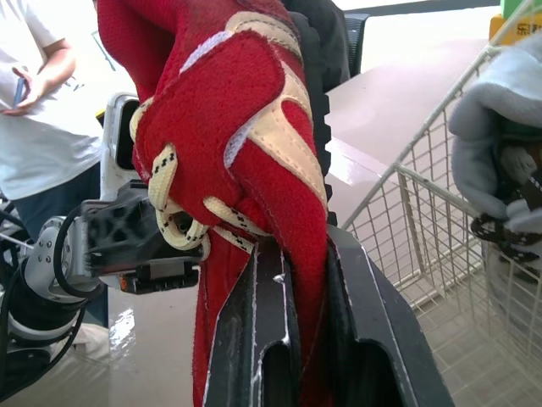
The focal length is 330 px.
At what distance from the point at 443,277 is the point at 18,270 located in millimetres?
367

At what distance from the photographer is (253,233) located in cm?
8.4

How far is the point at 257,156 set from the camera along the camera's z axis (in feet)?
0.239

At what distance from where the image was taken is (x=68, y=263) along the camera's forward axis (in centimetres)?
24.8

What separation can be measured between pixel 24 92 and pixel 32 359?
2.747ft

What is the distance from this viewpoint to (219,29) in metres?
0.082

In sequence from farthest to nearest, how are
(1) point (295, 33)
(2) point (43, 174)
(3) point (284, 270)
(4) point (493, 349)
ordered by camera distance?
(2) point (43, 174) > (4) point (493, 349) > (1) point (295, 33) > (3) point (284, 270)

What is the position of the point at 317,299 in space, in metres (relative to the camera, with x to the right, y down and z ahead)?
(0.010, 0.020, 0.071)

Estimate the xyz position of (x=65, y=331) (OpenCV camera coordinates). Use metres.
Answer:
(-0.196, 0.120, 0.318)

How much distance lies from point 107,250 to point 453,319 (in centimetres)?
25.5

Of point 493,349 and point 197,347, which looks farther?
point 493,349

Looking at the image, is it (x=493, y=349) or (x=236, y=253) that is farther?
(x=493, y=349)

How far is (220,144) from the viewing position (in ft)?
0.249

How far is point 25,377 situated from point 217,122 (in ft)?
1.184

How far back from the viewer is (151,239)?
163mm

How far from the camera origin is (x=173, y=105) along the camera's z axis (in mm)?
80

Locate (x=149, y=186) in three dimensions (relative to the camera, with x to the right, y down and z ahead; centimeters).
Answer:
(-3.2, -0.5, 8.8)

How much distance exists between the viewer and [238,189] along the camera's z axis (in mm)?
79

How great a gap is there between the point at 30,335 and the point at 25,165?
80.9 cm

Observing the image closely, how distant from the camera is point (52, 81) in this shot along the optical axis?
0.912 metres

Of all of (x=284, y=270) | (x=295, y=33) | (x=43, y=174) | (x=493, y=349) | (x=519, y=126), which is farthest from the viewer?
(x=43, y=174)

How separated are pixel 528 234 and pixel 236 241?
12.8 centimetres

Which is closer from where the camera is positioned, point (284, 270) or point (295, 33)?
point (284, 270)
